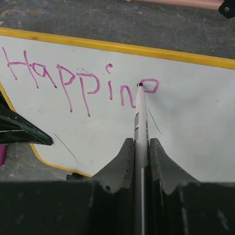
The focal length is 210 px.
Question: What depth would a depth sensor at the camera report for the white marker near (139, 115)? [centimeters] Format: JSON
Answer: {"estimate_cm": 15.0}

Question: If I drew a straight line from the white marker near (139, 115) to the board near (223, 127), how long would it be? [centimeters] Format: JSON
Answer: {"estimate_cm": 8.3}

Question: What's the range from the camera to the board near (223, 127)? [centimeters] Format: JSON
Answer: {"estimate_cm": 17.7}

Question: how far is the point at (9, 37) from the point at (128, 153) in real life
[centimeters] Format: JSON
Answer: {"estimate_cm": 16.2}

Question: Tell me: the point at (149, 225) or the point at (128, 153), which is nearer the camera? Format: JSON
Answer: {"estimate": "point at (149, 225)"}

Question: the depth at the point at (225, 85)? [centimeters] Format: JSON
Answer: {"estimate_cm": 15.1}

